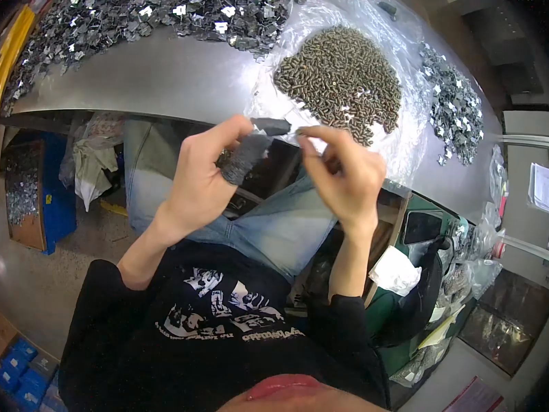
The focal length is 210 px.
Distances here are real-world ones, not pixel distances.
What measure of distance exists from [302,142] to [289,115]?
10.5 centimetres

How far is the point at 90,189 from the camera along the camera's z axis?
0.46 metres

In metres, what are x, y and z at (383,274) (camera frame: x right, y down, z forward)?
(0.238, 0.146, 0.396)

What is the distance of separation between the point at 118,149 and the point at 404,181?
2.630 feet

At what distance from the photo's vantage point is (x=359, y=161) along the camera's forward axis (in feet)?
0.60

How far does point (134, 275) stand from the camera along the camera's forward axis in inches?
10.00

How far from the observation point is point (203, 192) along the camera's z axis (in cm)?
18.9

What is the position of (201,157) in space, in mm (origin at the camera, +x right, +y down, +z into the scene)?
(-65, -44, 176)

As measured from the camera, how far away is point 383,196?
0.54m

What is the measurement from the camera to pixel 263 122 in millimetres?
205

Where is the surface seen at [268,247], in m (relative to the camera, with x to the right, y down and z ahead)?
(-0.014, 0.098, 0.497)

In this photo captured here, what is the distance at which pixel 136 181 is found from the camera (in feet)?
1.28

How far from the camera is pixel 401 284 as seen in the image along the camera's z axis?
0.40 m

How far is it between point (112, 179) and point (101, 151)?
0.12 meters

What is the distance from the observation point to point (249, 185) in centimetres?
108.1
